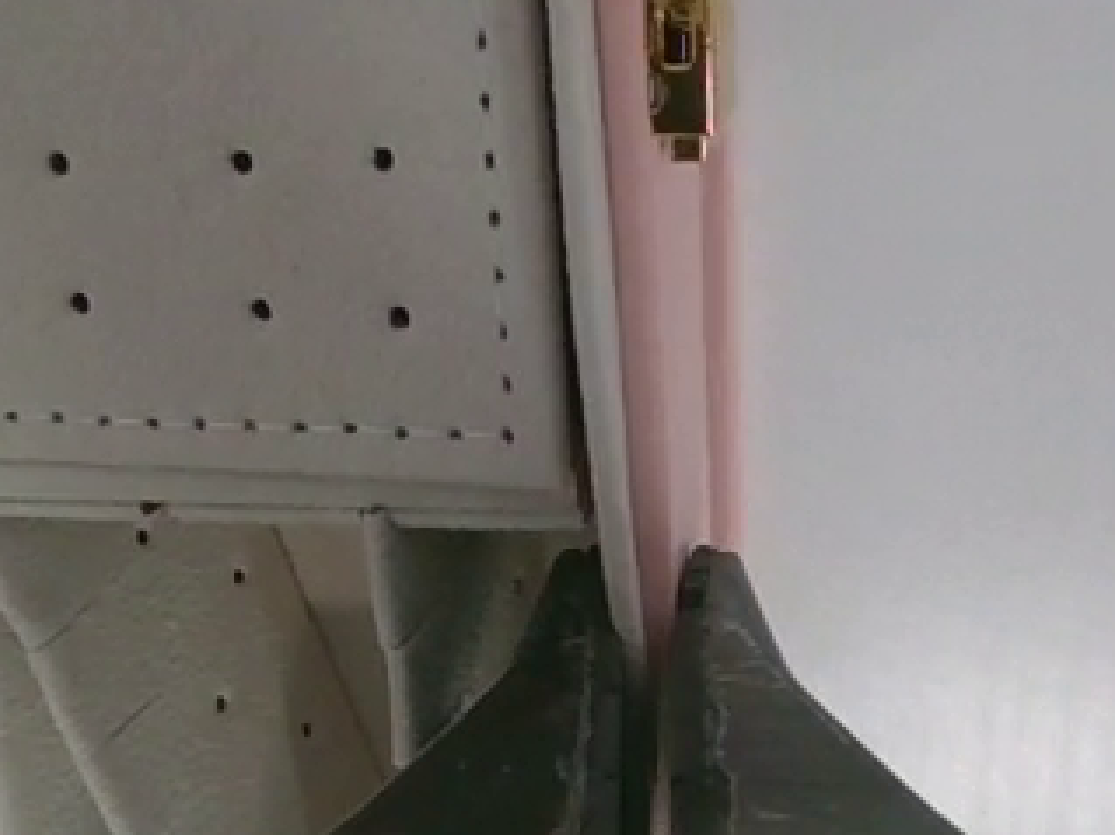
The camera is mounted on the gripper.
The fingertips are 5.5 centimeters off the tabletop.
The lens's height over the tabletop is 18.7 centimeters.
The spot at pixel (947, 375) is 0.0 centimeters above the tabletop.
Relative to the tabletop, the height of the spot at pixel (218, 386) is 7.7 centimeters.
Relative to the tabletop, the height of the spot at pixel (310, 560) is 6.4 centimeters.
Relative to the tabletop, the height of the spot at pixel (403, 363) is 7.6 centimeters.
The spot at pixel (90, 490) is 7.7 centimeters above the tabletop.
